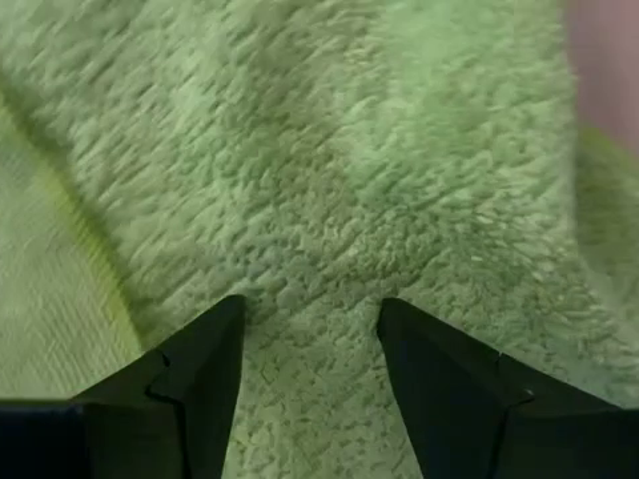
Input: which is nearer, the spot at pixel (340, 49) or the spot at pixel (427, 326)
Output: The spot at pixel (427, 326).
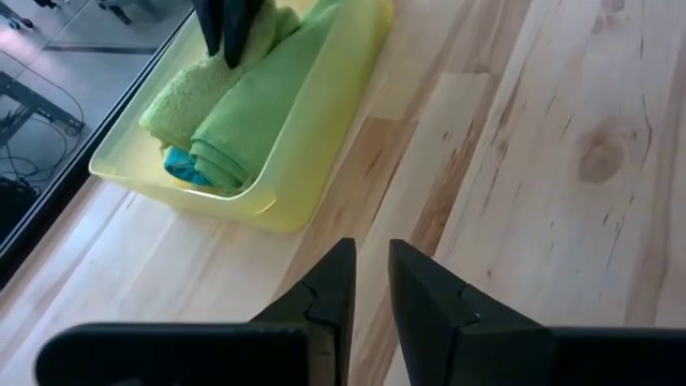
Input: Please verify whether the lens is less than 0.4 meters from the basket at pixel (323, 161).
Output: Yes.
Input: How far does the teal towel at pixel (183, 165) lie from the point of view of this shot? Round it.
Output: Approx. 0.26 meters.
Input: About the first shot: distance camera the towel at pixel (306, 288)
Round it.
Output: Approx. 0.11 meters.
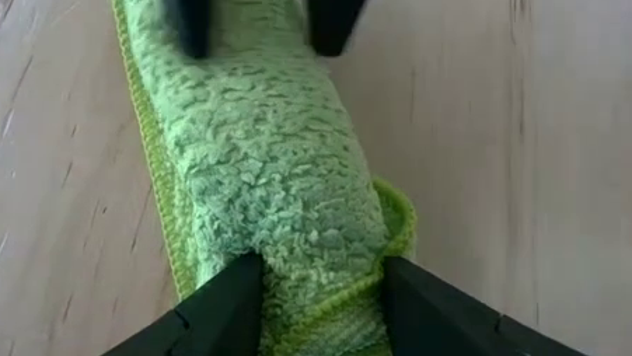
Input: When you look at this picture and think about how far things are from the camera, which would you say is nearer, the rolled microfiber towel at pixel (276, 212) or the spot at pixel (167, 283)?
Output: The rolled microfiber towel at pixel (276, 212).
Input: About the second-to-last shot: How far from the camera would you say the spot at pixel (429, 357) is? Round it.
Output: Approx. 0.07 meters.
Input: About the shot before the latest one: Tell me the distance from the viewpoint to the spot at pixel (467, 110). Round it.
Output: Approx. 0.23 meters.
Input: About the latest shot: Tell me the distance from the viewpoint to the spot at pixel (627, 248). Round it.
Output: Approx. 0.14 meters.
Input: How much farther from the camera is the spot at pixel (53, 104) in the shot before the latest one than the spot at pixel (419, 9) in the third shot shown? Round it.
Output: 2.52 meters.
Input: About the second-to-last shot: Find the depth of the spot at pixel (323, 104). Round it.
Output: Approx. 0.23 meters.
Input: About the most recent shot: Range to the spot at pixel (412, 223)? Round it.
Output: Approx. 0.12 meters.
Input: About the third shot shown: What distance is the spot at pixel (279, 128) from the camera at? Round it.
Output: Approx. 0.11 meters.
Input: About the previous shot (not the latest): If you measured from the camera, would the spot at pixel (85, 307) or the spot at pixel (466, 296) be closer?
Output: The spot at pixel (466, 296).
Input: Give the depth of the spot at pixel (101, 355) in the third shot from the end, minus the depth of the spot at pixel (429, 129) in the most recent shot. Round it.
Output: -0.04 meters.
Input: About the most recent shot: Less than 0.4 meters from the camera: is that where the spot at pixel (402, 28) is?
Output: Yes.
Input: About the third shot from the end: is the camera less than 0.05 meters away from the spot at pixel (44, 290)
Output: No.
